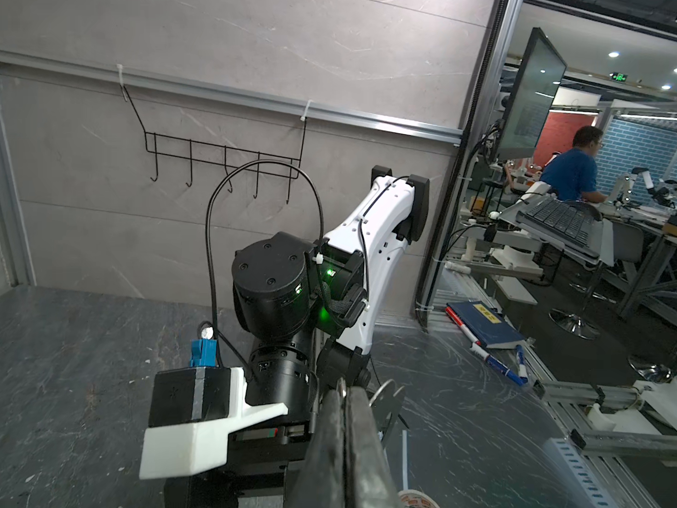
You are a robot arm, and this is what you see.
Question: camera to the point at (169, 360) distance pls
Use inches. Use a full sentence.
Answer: In this image, the depth of the point at (169, 360) is roughly 24.9 inches.

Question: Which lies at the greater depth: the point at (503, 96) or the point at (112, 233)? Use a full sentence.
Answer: Out of the point at (503, 96) and the point at (112, 233), the one further from the camera is the point at (112, 233).

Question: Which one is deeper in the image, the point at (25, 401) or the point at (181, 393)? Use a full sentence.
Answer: Between the point at (181, 393) and the point at (25, 401), the one lying at greater depth is the point at (25, 401).

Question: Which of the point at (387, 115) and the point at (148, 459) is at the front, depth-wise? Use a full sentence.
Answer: Between the point at (387, 115) and the point at (148, 459), the one that comes first in depth is the point at (148, 459).

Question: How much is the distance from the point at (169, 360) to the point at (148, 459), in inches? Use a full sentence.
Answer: The direct distance between the point at (169, 360) and the point at (148, 459) works out to 21.4 inches.

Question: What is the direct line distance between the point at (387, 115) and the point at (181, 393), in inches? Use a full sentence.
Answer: The vector from the point at (387, 115) to the point at (181, 393) has a length of 25.9 inches.

